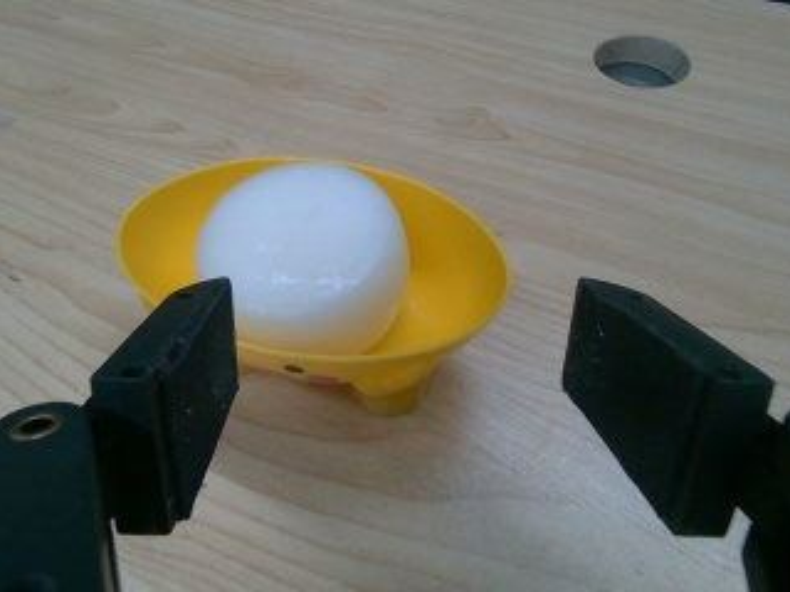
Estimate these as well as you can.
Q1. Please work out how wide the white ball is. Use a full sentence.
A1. The white ball measures 2.5 inches across.

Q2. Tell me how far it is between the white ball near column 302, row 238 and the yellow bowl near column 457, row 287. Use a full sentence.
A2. Measured in 3D, the distance from the white ball near column 302, row 238 to the yellow bowl near column 457, row 287 is 2.1 inches.

